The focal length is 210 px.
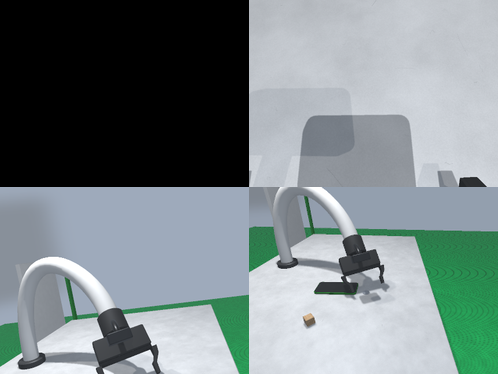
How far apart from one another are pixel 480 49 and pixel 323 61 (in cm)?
11.1

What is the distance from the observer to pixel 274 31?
0.168 metres

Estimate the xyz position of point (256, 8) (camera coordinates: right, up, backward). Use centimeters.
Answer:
(-10.3, 7.4, -18.1)

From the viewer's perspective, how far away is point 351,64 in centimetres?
14.9

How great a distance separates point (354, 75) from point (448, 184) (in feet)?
0.288

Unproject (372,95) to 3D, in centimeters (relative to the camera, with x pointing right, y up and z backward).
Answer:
(-0.1, -0.2, -13.7)

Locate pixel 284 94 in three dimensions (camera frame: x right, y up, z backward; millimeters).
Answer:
(-61, 0, -140)

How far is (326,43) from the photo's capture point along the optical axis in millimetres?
160

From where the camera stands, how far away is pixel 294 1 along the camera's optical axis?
183mm

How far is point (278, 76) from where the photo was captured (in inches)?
5.79

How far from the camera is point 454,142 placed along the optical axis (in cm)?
12.1

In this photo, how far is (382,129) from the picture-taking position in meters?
0.126

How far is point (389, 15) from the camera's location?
0.170 m

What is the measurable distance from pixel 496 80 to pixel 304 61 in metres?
0.132

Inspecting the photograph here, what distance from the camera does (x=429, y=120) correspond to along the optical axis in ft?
0.420
